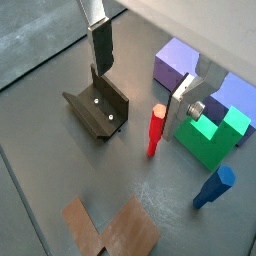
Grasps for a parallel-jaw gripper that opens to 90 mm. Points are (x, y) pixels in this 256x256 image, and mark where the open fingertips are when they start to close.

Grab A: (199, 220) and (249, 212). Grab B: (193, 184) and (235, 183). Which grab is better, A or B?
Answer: B

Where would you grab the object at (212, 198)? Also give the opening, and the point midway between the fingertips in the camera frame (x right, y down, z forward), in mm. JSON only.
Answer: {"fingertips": [[203, 169], [227, 204]], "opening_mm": 44, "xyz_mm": [126, 61, 217]}

